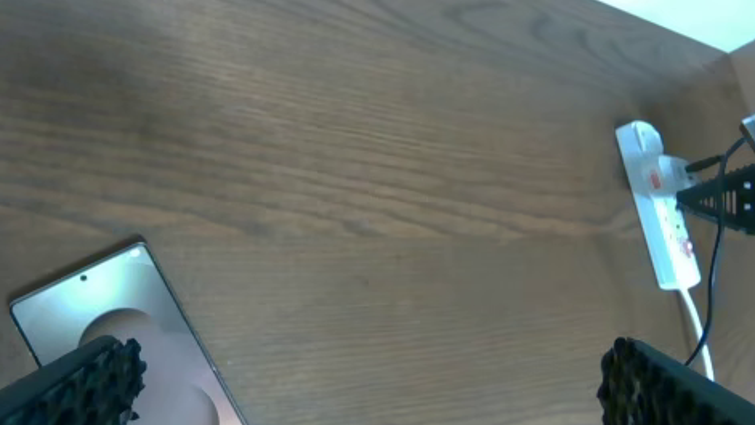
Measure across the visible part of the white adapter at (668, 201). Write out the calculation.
Actual size: about 20.0 cm
Edge pixels: (647, 124), (693, 286)
Size in the image = sqrt((693 - 647)^2 + (286 - 124)^2) = 168 px
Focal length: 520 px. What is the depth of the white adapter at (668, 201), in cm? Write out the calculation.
Depth = focal length * actual size / size in the image = 520 * 20.0 / 168 = 61.9 cm
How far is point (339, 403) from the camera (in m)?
0.359
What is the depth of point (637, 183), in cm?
63.1
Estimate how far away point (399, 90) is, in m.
0.486
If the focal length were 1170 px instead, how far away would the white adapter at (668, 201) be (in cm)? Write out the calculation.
Depth = focal length * actual size / size in the image = 1170 * 20.0 / 168 = 139.3 cm
